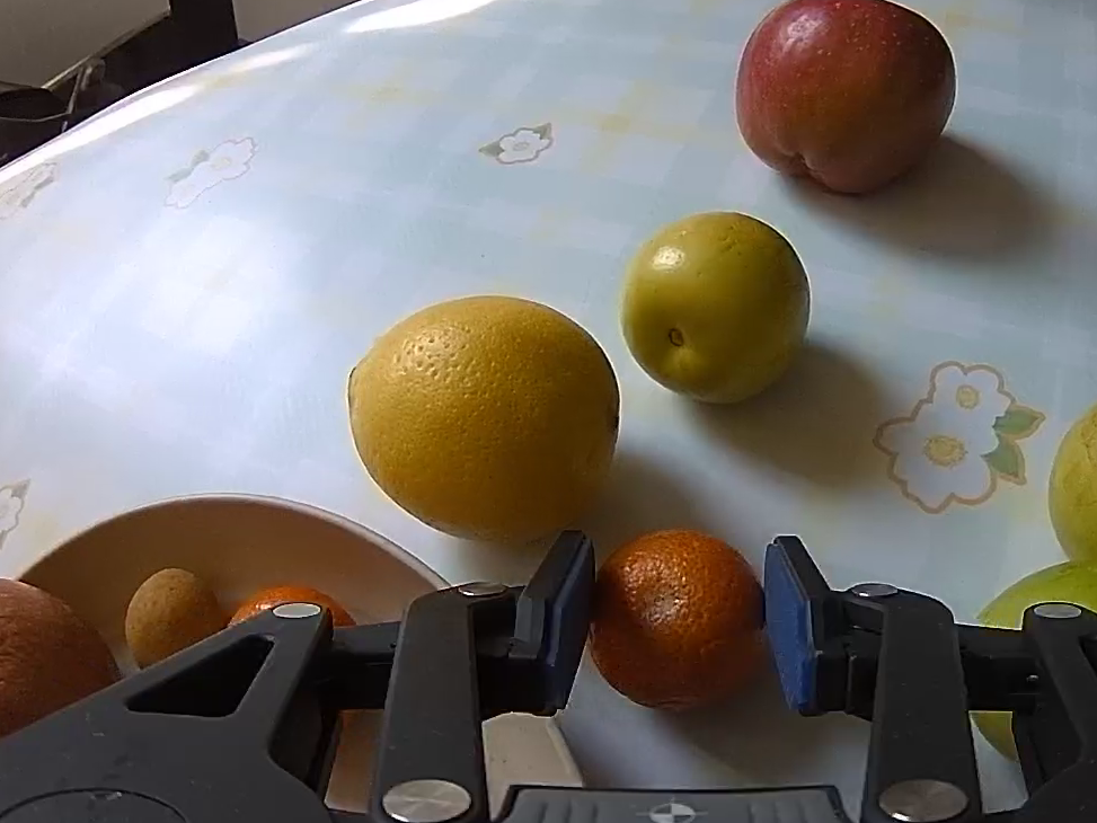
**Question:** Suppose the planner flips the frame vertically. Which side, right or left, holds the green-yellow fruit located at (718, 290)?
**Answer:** right

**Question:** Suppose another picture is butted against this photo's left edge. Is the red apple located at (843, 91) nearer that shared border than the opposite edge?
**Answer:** no

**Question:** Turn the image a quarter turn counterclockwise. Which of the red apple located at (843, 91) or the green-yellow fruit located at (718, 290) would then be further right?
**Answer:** the green-yellow fruit

